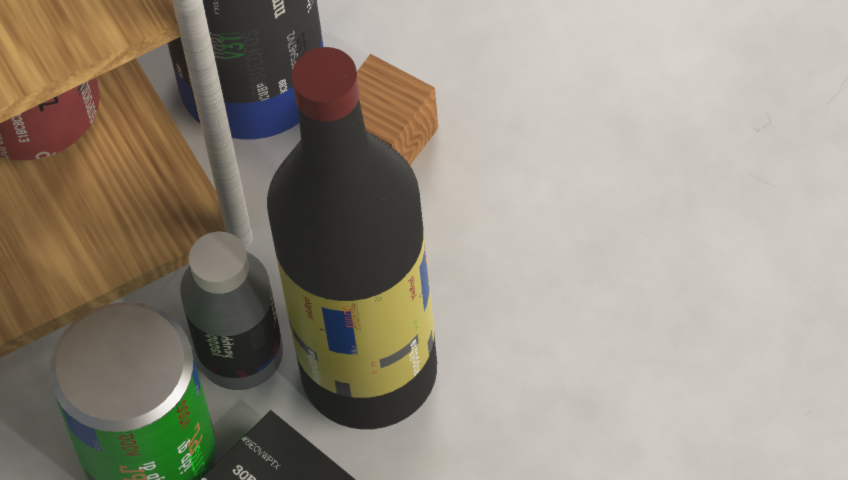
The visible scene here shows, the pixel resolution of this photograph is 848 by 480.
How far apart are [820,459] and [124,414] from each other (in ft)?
1.236

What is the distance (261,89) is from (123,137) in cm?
9.2

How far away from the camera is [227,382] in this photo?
1.540m

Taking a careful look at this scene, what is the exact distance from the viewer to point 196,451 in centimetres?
148.5

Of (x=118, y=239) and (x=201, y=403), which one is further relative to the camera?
(x=118, y=239)

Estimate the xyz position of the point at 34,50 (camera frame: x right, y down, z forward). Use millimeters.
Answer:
(-193, -94, 1390)

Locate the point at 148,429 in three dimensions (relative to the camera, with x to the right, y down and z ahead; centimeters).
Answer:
(-14.0, 9.6, 142.6)

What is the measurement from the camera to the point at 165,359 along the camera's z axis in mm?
1435

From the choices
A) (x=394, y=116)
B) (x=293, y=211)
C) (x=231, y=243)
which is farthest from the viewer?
(x=394, y=116)

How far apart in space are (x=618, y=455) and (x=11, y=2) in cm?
40.6

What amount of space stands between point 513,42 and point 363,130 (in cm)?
34.0

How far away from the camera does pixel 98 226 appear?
158.7 cm

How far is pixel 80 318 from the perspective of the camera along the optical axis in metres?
1.451

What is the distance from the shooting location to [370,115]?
62.12 inches

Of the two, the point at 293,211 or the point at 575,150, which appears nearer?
the point at 293,211

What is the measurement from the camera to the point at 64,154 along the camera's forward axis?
1612mm

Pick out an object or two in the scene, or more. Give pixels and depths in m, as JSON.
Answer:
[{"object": "can", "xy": [132, 396], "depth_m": 1.425}]

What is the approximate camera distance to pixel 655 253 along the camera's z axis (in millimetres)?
1575
